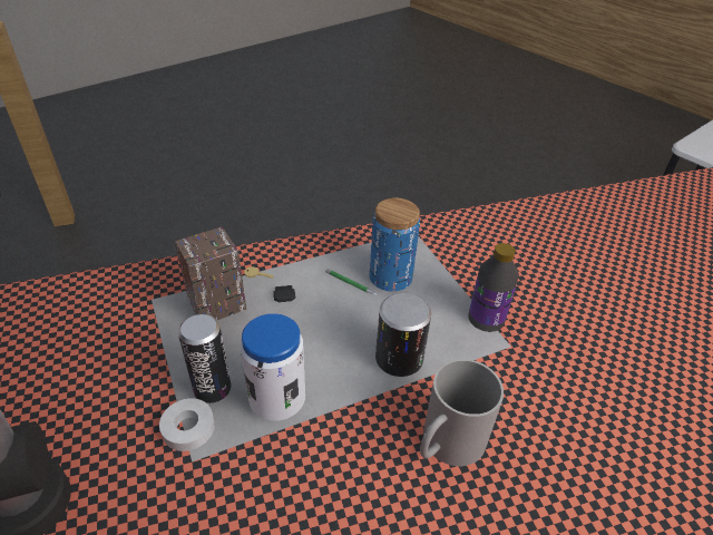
Depth reading at the jar seen at [393, 244] (meters)? A rough figure will do.
About 0.90 m

Of point [29, 453] and the bottle seen at [494, 290], is the latter farther from the camera? (Y/N)
Y

i need the depth for point [185, 204]
[meters] A rough figure will do.
About 2.50 m

Could you estimate how far the plug seen at [284, 293] is from the camera (meters)? A rough figure will do.
About 0.95 m

